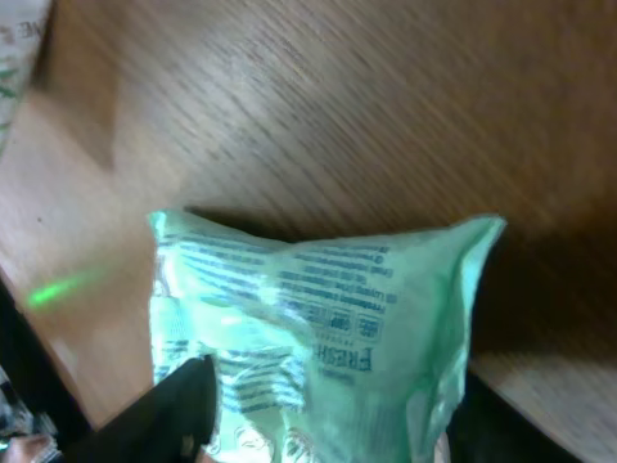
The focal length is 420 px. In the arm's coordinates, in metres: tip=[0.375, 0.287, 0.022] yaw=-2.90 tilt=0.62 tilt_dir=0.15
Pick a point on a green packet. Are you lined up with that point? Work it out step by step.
Green packet: pixel (328, 320)
Spot straight below the gripper: (319, 383)
Gap right in the picture ≈ 0.001 m
Gap up in the picture ≈ 0.016 m
Picture right, in the arm's axes = (cos(yaw), sin(yaw)) = (cos(-2.90), sin(-2.90)) = (-0.971, -0.239)
Picture up, in the arm's axes = (-sin(yaw), cos(yaw)) = (0.239, -0.971)
Move = gap right × picture right + gap up × picture up = 0.001 × (-0.971, -0.239) + 0.016 × (0.239, -0.971) = (0.003, -0.016) m
Target = tip + move = (0.375, 0.287) + (0.003, -0.016) = (0.378, 0.271) m
Length of the move = √(0.003² + (-0.016)²) = 0.016 m
Lined up (within 0.02 m)? 0.016 < 0.02, so yes
